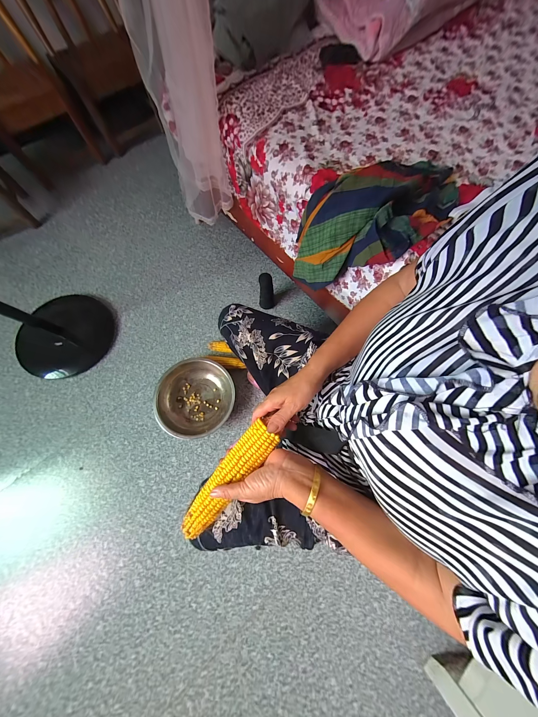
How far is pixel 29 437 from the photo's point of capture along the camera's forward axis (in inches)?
33.12

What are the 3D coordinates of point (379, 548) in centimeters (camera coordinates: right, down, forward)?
(12.1, 20.9, 24.9)

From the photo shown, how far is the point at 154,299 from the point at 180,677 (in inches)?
49.43

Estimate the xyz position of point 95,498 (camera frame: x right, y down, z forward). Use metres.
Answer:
(-0.594, 0.480, 0.776)

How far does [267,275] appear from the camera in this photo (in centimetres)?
85.0

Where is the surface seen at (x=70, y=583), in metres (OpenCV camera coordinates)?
(-0.624, 0.704, 0.711)

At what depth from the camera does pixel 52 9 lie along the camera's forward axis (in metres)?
1.019

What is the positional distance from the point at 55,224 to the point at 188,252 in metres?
0.718

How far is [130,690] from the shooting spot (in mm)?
637

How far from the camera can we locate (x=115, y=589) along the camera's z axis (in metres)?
0.705

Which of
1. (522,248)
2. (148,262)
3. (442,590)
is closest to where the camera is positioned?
(522,248)

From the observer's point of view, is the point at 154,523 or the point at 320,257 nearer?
the point at 320,257

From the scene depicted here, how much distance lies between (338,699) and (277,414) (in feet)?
3.016

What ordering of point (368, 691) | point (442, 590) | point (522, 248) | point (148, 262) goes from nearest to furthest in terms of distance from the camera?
point (522, 248) < point (442, 590) < point (368, 691) < point (148, 262)

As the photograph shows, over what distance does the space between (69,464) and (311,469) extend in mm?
953

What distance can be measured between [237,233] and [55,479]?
1266 mm

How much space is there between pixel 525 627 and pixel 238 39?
1.179 meters

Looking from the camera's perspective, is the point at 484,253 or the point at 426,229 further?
the point at 426,229

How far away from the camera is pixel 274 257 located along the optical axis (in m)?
0.862

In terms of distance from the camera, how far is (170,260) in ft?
3.614

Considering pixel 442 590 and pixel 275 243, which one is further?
pixel 275 243

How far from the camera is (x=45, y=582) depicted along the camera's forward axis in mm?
714

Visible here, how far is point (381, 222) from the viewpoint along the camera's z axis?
1.583ft
